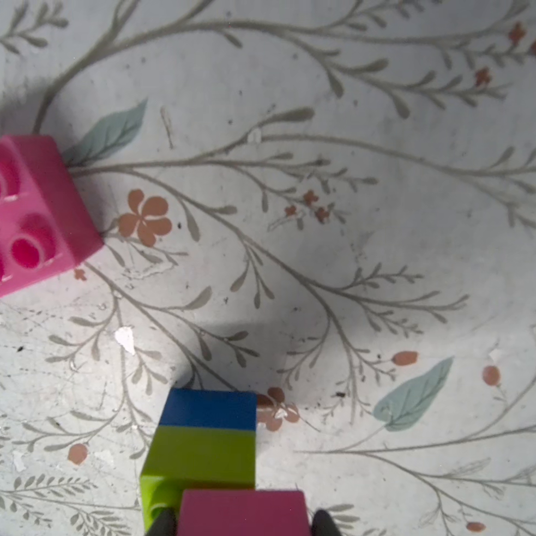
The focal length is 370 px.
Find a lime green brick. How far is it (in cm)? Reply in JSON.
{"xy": [196, 457], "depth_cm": 10.8}
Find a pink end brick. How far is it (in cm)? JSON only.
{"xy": [0, 205], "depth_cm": 9.1}
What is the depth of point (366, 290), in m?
0.116
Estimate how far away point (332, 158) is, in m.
0.102
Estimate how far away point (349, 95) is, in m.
0.096
